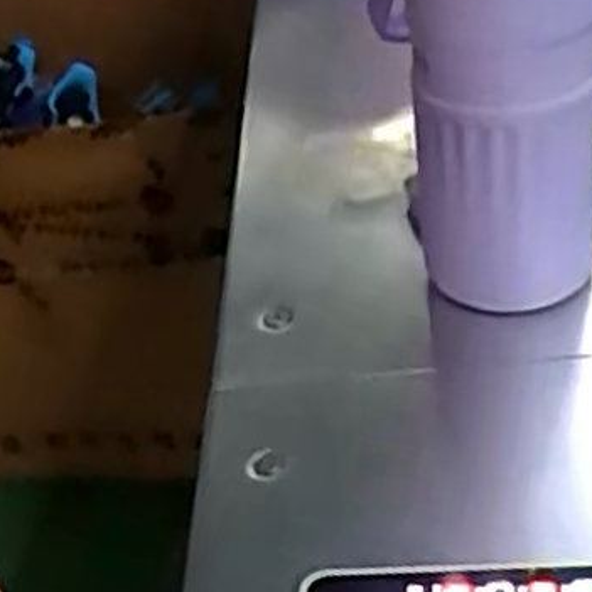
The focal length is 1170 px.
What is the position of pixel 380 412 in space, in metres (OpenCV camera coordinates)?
(0.040, 0.055, 0.553)

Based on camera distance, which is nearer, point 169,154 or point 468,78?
point 468,78

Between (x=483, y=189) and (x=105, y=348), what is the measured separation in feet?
2.86

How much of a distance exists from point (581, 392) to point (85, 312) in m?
0.92

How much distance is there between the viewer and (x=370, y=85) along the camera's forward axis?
33.42 inches

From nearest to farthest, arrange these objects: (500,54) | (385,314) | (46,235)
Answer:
(500,54)
(385,314)
(46,235)

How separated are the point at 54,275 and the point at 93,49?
40.0 centimetres

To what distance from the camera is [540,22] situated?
0.50 m

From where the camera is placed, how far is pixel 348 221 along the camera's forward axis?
0.69 meters

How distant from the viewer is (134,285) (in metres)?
1.32

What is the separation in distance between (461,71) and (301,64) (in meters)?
0.45

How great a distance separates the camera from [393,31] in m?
0.57

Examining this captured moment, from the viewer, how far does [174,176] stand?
47.13 inches

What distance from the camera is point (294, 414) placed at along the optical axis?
1.833 ft

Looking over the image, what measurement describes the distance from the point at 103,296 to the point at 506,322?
0.83 meters

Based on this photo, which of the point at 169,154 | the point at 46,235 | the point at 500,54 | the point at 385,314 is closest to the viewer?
the point at 500,54

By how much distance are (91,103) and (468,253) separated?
3.297 feet

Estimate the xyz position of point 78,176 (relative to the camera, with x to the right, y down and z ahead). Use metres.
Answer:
(-0.231, -0.127, 1.250)

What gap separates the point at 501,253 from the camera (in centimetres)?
64.0

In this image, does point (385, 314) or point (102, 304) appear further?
point (102, 304)

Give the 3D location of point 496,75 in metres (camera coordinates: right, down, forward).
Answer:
(0.086, -0.095, 0.498)

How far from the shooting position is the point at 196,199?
1.21m

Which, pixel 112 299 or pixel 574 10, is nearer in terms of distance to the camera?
pixel 574 10
